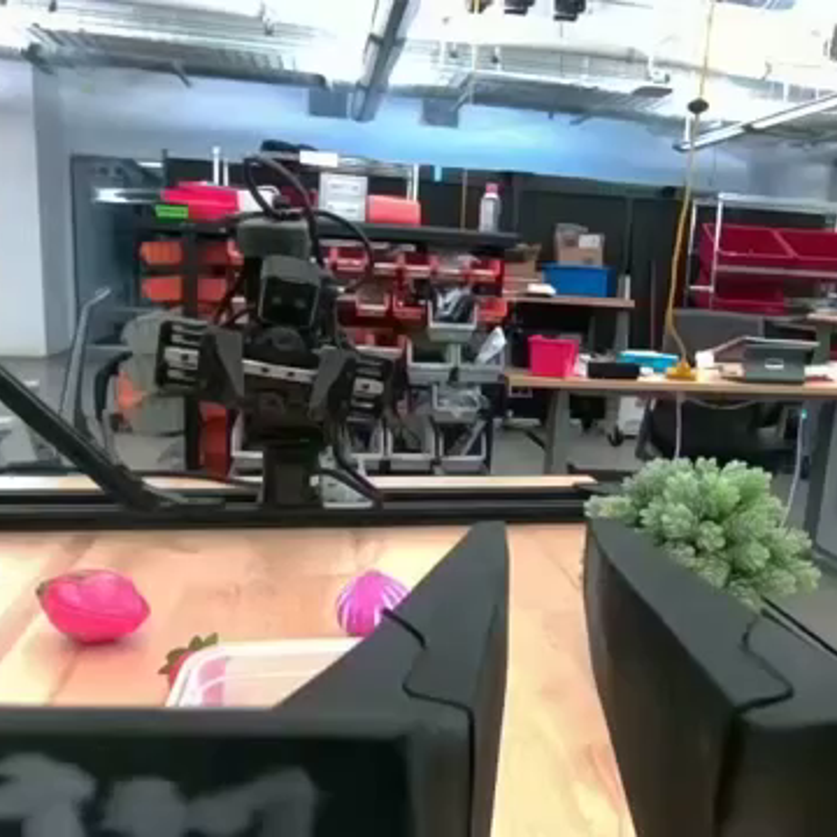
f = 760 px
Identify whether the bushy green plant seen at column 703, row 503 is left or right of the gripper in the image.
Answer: right
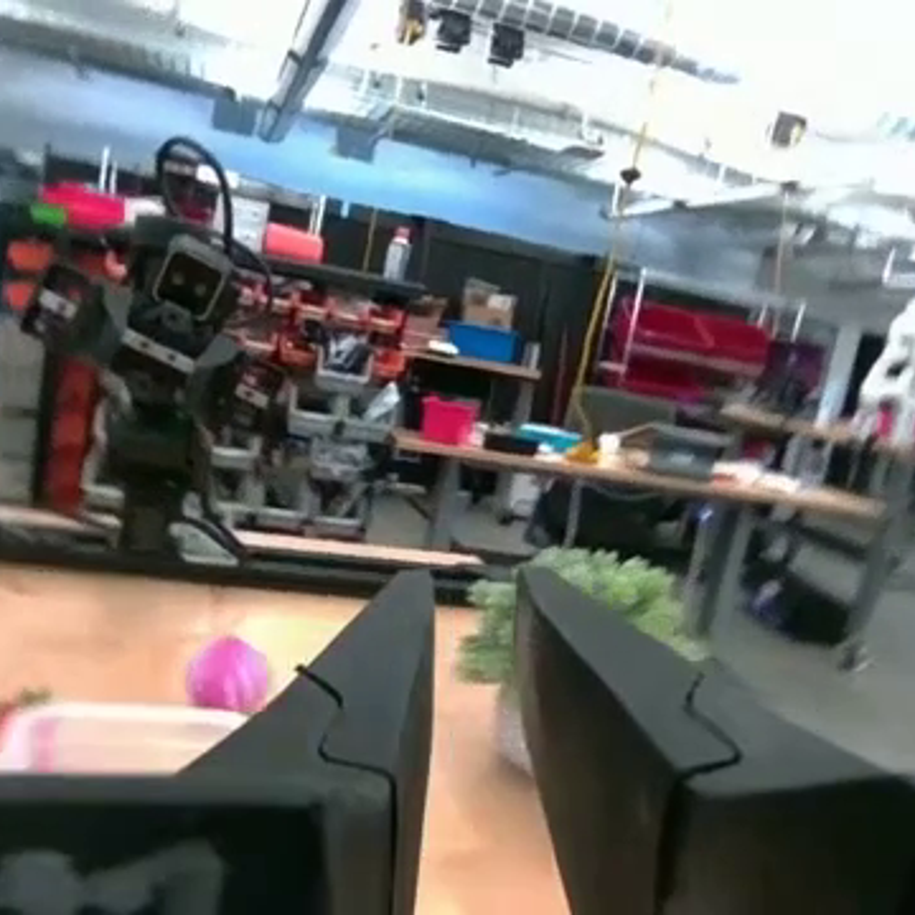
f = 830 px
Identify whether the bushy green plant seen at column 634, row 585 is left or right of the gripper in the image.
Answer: right
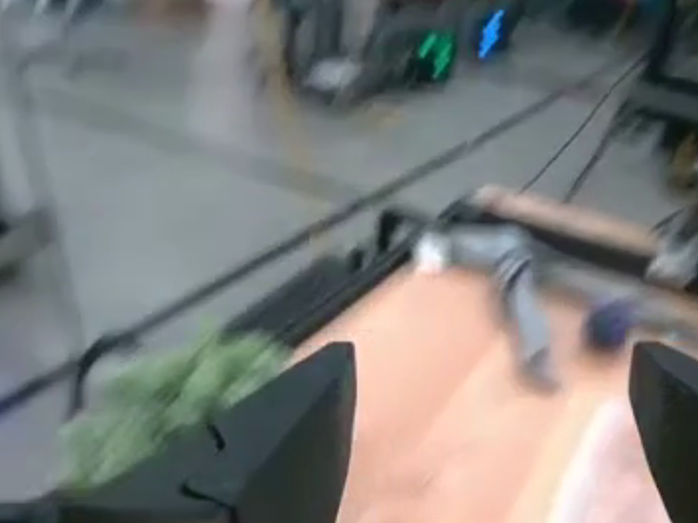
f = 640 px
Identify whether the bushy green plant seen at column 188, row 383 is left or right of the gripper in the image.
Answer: left
